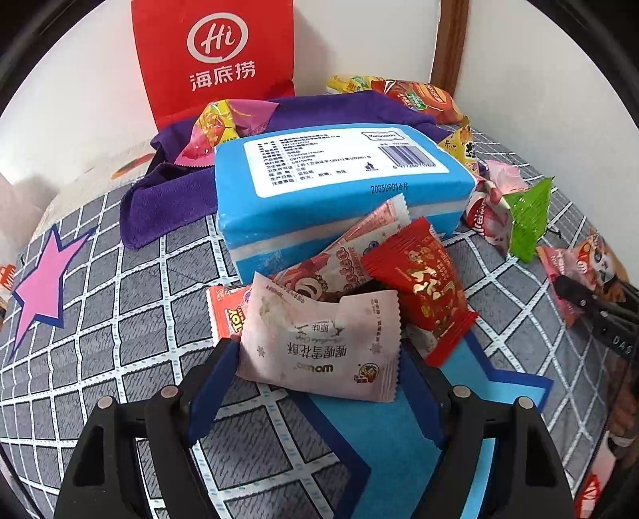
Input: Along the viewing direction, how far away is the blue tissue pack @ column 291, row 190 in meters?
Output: 0.105 m
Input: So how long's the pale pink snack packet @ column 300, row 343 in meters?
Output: 0.069 m
